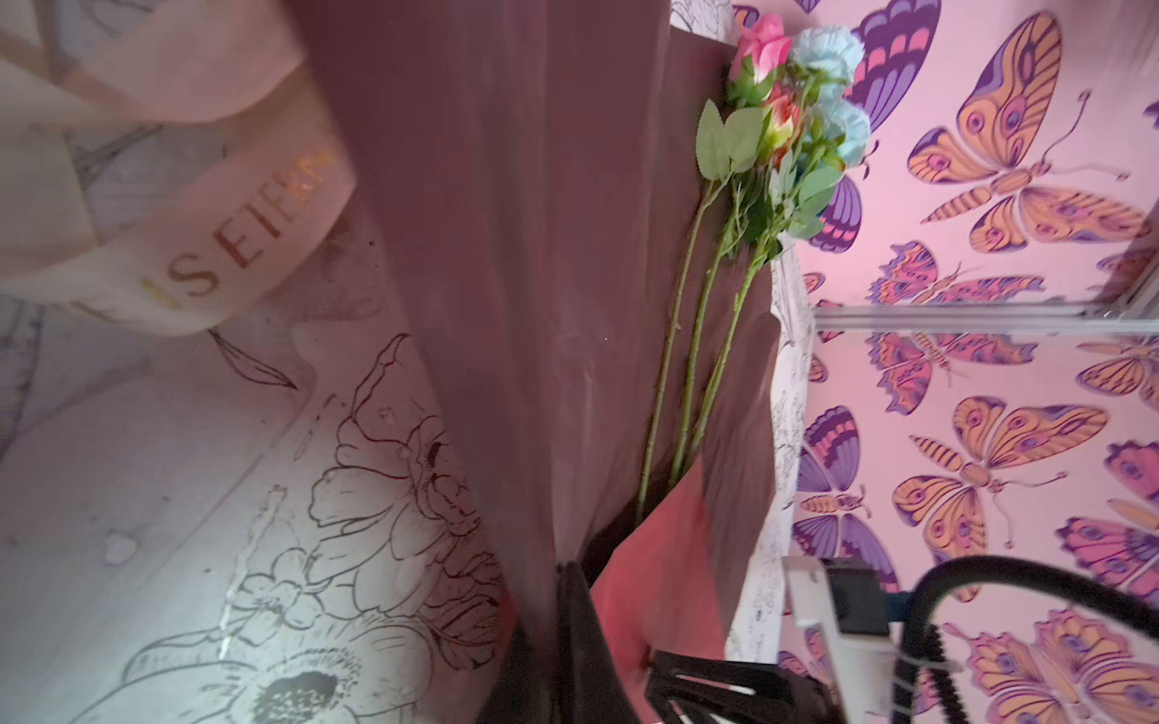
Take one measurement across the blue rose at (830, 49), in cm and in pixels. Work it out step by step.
Real span ≈ 6.2 cm
Edges: (797, 35), (860, 62)
Apparent span = sqrt((860 - 797)^2 + (62 - 35)^2) = 69 px
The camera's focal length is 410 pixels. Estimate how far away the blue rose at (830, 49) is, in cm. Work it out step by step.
Depth = focal length * real span / apparent span = 410 * 6.2 / 69 = 36.8 cm
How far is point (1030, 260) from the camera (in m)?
0.595
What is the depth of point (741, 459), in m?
0.452
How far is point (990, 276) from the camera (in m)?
0.644
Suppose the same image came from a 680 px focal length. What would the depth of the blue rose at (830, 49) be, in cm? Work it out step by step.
Depth = focal length * real span / apparent span = 680 * 6.2 / 69 = 61.1 cm
